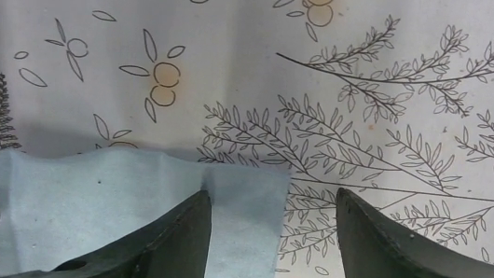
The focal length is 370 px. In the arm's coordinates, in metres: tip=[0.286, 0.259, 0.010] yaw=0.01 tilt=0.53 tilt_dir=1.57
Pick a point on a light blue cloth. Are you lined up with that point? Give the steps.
Light blue cloth: at (64, 207)
Where the gripper would land: (270, 196)
Error right in the image ≈ -0.085 m
Error up in the image ≈ -0.002 m
Image right, in the arm's axes = (cos(yaw), sin(yaw)) = (cos(0.01), sin(0.01)) = (1.000, 0.010)
Image up, in the arm's axes = (-sin(yaw), cos(yaw)) = (-0.010, 1.000)
Move = error right * image right + error up * image up = -0.085 * (1.000, 0.010) + (-0.002) * (-0.010, 1.000) = (-0.085, -0.003) m
Goal = tip + move = (0.286, 0.259) + (-0.085, -0.003) = (0.201, 0.256) m
Length of the move = sqrt((-0.085)^2 + (-0.003)^2) = 0.085 m
Lined up (within 0.02 m)? 0.085 >= 0.02, so no
